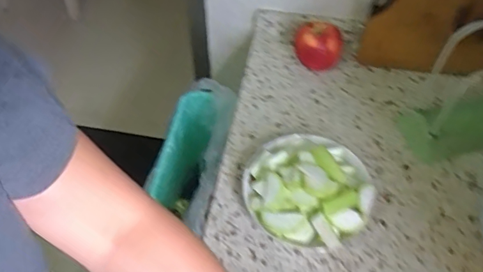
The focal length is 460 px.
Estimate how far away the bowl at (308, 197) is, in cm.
61.3
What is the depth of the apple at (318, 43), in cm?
75.8
